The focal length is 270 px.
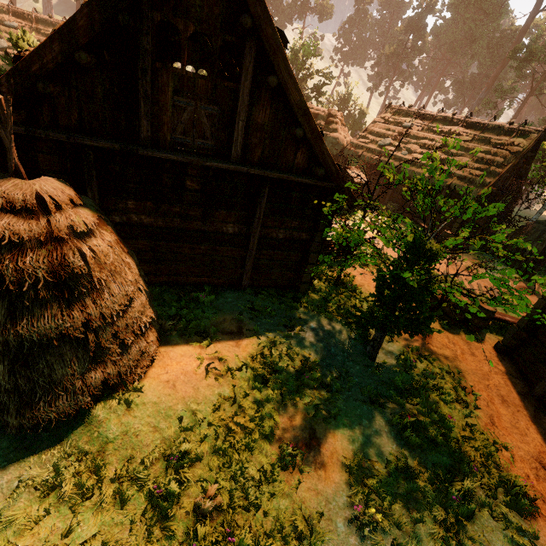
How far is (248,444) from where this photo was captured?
4961 mm

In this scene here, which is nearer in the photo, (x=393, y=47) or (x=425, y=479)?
(x=425, y=479)

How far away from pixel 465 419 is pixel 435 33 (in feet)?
234

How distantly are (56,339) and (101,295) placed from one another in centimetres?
76

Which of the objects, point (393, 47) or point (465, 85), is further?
point (465, 85)

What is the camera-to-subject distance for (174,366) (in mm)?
5398

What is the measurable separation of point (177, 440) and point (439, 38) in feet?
246

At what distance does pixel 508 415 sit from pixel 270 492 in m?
6.36

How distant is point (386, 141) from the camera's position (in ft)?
76.6

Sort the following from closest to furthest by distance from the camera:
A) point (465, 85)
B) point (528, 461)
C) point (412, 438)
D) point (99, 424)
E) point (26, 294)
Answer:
1. point (26, 294)
2. point (99, 424)
3. point (412, 438)
4. point (528, 461)
5. point (465, 85)

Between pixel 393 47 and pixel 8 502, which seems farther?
pixel 393 47

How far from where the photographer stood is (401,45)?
1966 inches

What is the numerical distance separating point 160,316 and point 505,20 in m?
122

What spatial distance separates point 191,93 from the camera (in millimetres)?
6109

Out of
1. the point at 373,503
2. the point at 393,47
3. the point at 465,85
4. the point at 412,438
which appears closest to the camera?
the point at 373,503

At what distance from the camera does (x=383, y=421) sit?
5906 millimetres

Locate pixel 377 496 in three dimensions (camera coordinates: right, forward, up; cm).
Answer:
(177, 462, -379)

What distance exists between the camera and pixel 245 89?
6.16 meters

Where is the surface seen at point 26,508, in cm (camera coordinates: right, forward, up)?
(-316, 350, -301)

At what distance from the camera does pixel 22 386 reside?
364cm

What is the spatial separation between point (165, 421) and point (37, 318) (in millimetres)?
2523

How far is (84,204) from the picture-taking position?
418 cm

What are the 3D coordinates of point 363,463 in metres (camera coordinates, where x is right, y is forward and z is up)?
(1.67, 5.07, -3.54)
